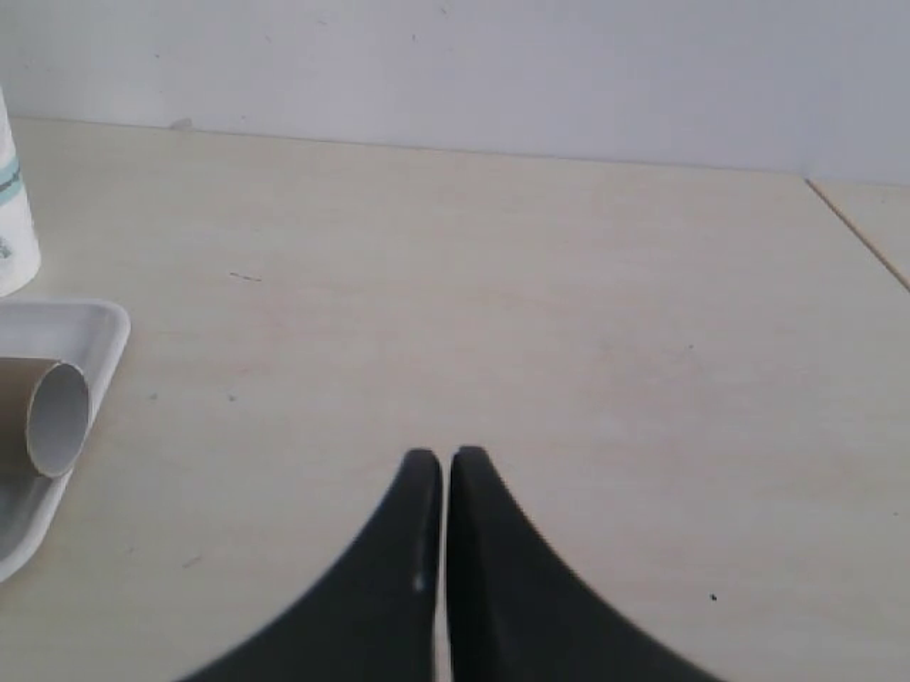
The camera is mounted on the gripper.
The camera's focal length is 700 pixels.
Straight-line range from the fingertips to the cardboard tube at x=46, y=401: 10 inches.
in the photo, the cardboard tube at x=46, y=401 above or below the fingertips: Above.
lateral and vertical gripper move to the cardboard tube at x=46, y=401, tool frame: Left 7 inches and down 3 inches.
